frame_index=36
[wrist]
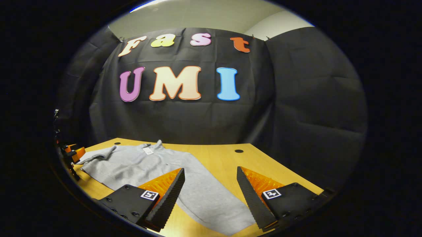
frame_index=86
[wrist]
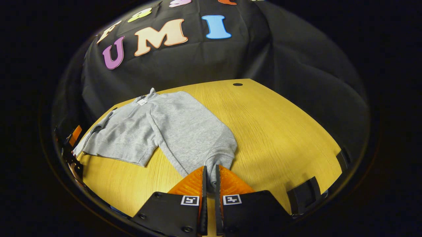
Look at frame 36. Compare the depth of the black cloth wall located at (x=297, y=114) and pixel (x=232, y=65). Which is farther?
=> pixel (x=232, y=65)
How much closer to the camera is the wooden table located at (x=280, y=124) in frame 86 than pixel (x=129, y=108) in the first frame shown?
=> 40.8 cm
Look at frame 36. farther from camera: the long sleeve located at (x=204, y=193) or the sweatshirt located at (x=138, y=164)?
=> the sweatshirt
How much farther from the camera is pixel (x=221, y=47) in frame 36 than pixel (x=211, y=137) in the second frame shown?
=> 44.4 cm
